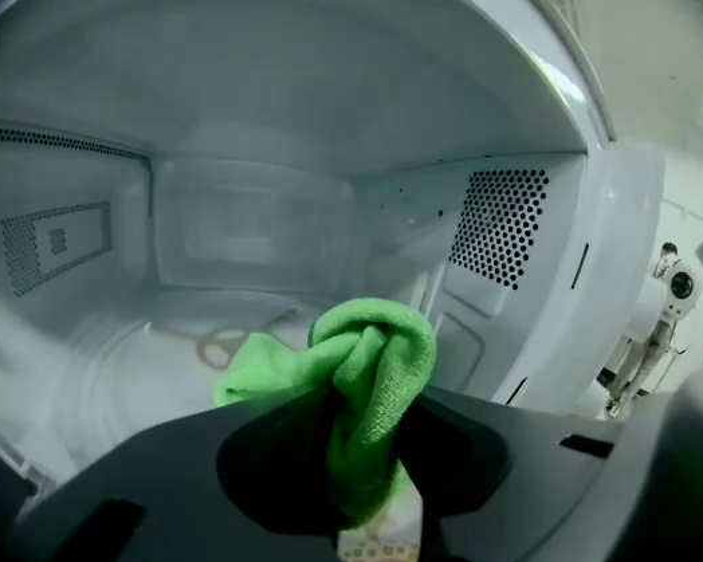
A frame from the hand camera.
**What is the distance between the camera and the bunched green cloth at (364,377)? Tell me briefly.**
The bunched green cloth at (364,377) sits 0.085m from the camera.

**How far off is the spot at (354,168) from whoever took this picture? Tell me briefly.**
The spot at (354,168) is at a depth of 0.211m.

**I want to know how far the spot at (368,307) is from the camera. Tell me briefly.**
Measured from the camera, the spot at (368,307) is 0.100m away.

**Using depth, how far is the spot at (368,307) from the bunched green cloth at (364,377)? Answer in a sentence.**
The spot at (368,307) and the bunched green cloth at (364,377) are 0.033m apart.

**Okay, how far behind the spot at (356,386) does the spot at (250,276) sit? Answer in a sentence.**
The distance from the camera to the spot at (250,276) exceeds that to the spot at (356,386) by 0.192m.

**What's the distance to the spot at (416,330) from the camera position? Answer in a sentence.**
Seen from the camera, the spot at (416,330) lies at a depth of 0.082m.

